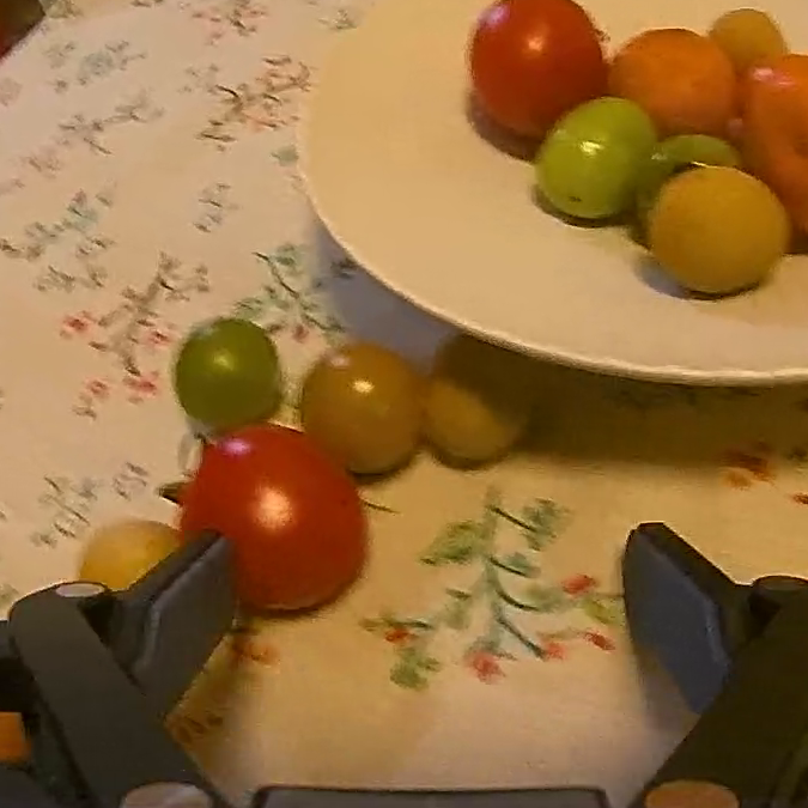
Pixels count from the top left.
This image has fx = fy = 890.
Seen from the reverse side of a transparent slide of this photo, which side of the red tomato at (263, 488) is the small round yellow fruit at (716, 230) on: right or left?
Left
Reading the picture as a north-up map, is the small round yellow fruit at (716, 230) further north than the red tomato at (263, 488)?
Yes
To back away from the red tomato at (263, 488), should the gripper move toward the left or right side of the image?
Right
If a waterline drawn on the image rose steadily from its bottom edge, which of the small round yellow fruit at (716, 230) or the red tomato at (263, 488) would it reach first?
The red tomato
